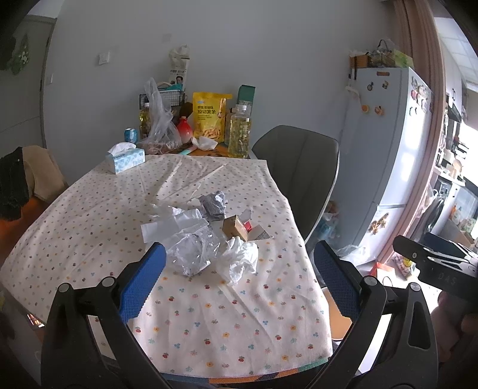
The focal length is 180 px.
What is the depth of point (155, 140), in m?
0.75
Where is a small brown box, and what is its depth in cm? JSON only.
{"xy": [233, 227], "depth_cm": 30.7}
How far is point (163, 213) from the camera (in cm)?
33.9
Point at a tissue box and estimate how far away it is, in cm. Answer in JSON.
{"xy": [133, 157], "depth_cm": 58.3}
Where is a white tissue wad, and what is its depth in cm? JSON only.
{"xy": [239, 258], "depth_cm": 26.4}
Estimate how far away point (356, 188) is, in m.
1.07
